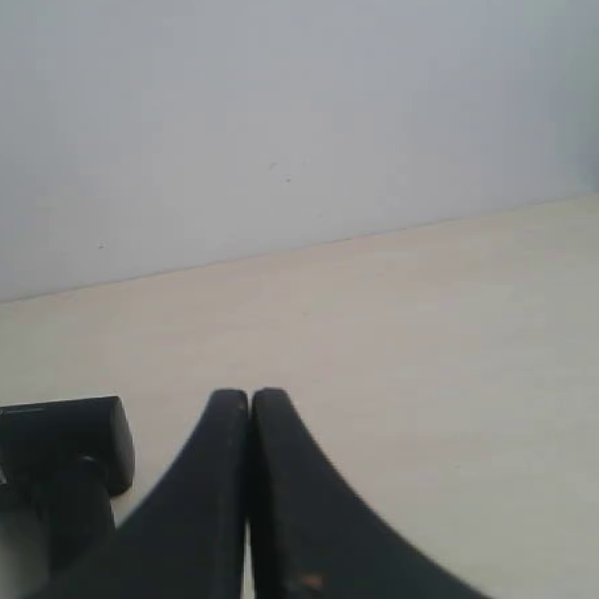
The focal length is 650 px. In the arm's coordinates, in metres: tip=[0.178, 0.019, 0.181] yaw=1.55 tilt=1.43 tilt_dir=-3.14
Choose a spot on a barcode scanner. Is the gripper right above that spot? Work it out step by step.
Barcode scanner: at (51, 460)
Spot straight below the gripper: below the picture
Error right in the picture ≈ -0.148 m
Error up in the picture ≈ 0.197 m
Picture right, in the arm's axes = (cos(yaw), sin(yaw)) = (cos(1.55), sin(1.55)) = (0.021, 1.000)
Picture up, in the arm's axes = (-sin(yaw), cos(yaw)) = (-1.000, 0.021)
Move = error right × picture right + error up × picture up = -0.148 × (0.021, 1.000) + 0.197 × (-1.000, 0.021) = (-0.200, -0.144) m
Goal = tip + move = (0.178, 0.019) + (-0.200, -0.144) = (-0.022, -0.125) m
Length of the move = √((-0.200)² + (-0.144)²) = 0.246 m
Lined up (within 0.02 m)? 0.246 ≥ 0.02, so no
